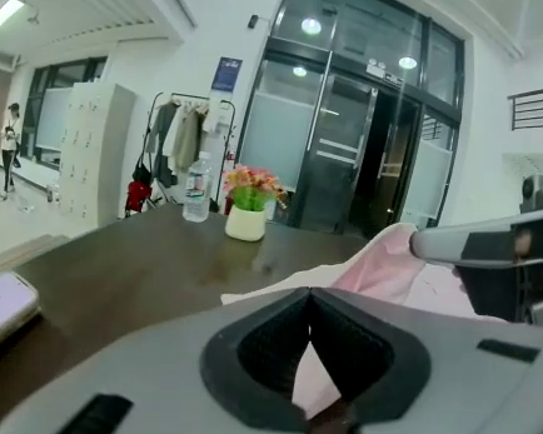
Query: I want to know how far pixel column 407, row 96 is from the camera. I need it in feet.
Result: 6.7 feet, roughly.
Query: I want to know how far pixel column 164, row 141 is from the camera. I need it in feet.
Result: 6.1 feet, roughly.
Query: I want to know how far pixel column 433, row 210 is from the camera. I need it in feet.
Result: 8.5 feet, roughly.
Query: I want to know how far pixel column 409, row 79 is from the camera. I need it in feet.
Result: 6.8 feet, roughly.
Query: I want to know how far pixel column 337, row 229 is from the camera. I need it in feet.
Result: 8.9 feet, roughly.
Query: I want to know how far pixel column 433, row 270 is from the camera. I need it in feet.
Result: 1.4 feet, roughly.
